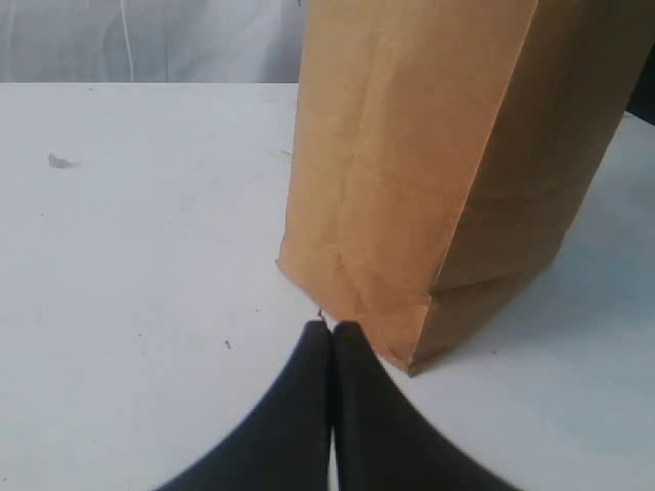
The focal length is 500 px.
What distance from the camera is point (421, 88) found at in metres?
0.24

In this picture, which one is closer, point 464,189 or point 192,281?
point 464,189

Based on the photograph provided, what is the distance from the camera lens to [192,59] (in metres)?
0.73

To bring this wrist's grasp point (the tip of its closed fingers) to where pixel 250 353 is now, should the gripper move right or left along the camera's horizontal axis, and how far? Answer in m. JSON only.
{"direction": "left", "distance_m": 0.049}

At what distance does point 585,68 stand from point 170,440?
10.53 inches

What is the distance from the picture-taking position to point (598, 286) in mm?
435

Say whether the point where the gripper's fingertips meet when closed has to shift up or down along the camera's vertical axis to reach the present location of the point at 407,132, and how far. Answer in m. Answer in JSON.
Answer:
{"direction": "up", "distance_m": 0.077}

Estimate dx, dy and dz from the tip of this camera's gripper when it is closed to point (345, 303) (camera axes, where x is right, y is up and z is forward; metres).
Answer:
(0.011, -0.021, 0.210)

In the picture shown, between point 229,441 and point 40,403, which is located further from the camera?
point 40,403

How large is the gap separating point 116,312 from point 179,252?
7.5 centimetres

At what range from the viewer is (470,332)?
341 mm

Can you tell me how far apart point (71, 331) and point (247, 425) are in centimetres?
27.8

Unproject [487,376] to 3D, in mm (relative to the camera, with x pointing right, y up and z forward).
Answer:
(105, -100, 328)

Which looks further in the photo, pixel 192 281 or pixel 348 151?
pixel 192 281

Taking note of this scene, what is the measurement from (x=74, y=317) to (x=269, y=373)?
13.0 centimetres

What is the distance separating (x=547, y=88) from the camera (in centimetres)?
22.1

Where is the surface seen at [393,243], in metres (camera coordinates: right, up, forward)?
(0.038, -0.012, 0.283)

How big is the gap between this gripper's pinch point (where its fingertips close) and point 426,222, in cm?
15.6

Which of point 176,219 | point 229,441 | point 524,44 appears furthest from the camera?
point 176,219

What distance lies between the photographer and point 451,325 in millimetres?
314

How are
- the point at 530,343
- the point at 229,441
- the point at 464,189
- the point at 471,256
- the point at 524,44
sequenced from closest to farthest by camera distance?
the point at 229,441 → the point at 524,44 → the point at 464,189 → the point at 471,256 → the point at 530,343

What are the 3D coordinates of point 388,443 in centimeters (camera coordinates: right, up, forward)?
(0.9, -3.0, 7.0)

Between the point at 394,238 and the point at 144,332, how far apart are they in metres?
0.17

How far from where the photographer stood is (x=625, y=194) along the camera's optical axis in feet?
1.98

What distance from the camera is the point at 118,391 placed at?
0.28m

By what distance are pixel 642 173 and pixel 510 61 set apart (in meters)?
0.57

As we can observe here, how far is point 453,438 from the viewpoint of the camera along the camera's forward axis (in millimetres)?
285
